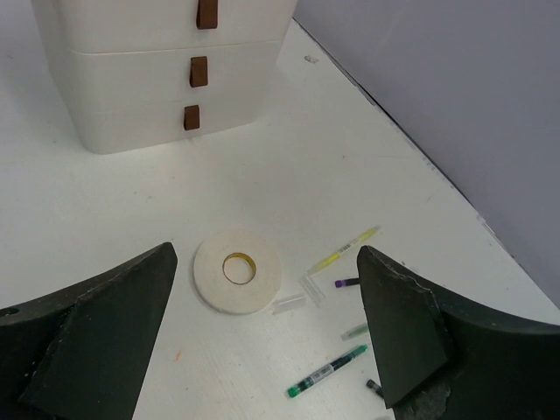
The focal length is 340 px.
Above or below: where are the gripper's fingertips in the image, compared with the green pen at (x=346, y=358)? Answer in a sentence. The gripper's fingertips appear above the green pen at (x=346, y=358) in the image.
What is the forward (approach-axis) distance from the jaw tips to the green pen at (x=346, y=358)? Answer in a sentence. The green pen at (x=346, y=358) lies ahead of the gripper tips, along the gripper axis, by 44 mm.
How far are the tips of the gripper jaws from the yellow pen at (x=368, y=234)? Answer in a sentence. From the end effector fingertips to the yellow pen at (x=368, y=234) it is 404 mm.
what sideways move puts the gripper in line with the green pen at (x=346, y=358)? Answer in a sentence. Measured sideways from the fingers, the position of the green pen at (x=346, y=358) is 86 mm right.
